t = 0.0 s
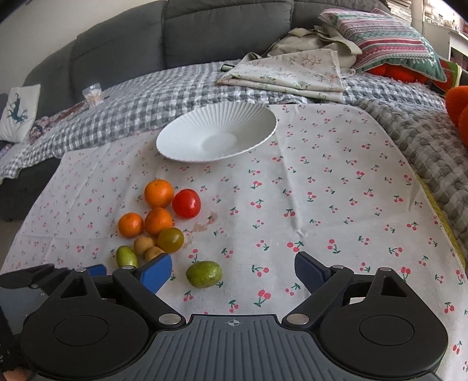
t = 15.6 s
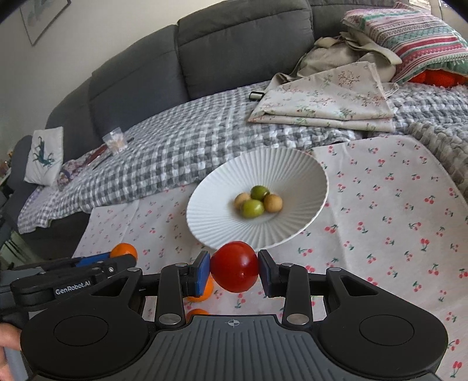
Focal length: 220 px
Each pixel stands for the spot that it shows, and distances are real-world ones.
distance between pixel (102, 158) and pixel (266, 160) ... 29.6 inches.
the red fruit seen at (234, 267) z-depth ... 5.0 inches.
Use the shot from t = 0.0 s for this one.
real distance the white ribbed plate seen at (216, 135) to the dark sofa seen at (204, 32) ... 26.7 inches.
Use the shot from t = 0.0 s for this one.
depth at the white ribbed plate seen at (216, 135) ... 16.3 inches.
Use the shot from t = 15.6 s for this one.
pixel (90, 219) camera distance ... 20.4 inches.
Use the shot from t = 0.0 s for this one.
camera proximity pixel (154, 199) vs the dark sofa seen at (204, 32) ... Pixel (154, 199).
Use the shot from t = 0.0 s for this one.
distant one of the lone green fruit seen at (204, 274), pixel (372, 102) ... Pixel (372, 102).
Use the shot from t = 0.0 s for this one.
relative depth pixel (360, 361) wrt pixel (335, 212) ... -8.4 inches.
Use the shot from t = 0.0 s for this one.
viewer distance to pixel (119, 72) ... 32.2 inches.
